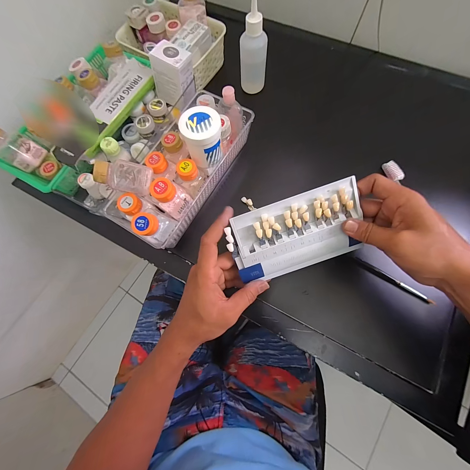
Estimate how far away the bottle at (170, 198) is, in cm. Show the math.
Endpoints: (150, 183), (186, 209)
Actual span ≈ 6.2 cm
Span in pixels = √((186 - 150)² + (209 - 183)²) = 44 px
Focal length ≈ 210 px
Distance = focal length · actual span / span in pixels = 210 · 6.2 / 44 = 29.6 cm
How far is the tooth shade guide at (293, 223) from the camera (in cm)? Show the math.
Endpoints: (231, 256), (362, 211)
Actual span ≈ 18.2 cm
Span in pixels = √((362 - 231)² + (256 - 211)²) = 139 px
Distance = focal length · actual span / span in pixels = 210 · 18.2 / 139 = 27.5 cm
